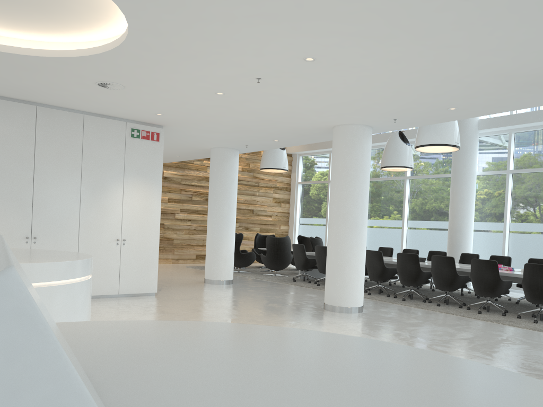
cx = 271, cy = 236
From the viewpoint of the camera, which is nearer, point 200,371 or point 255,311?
point 200,371

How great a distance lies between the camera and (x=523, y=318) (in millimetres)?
7967

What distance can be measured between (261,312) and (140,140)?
3719mm

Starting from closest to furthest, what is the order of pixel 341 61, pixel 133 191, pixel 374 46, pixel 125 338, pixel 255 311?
pixel 125 338
pixel 374 46
pixel 341 61
pixel 255 311
pixel 133 191

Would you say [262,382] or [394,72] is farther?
[394,72]

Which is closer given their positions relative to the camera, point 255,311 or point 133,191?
point 255,311

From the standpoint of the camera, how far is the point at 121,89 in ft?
20.7

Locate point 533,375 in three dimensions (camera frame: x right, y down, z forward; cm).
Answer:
(260, 139, 467)

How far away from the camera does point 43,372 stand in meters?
0.31

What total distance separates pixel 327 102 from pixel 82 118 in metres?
4.05

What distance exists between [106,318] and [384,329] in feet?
12.6

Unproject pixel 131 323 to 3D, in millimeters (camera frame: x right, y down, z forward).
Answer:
(-469, 293, 1573)

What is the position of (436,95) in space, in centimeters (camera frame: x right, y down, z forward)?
(206, -176, 588)

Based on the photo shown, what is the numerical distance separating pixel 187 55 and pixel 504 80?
11.4 feet

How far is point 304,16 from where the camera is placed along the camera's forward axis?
12.8 ft

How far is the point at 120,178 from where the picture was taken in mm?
8102

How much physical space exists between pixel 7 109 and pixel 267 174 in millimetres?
11398

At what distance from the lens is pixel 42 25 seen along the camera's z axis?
15.9 feet

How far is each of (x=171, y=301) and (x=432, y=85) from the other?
17.2 ft

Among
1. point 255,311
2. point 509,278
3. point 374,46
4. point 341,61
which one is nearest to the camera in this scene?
point 374,46

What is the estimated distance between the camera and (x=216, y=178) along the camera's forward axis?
1061 cm

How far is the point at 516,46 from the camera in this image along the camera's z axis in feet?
14.1

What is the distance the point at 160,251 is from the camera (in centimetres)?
1525
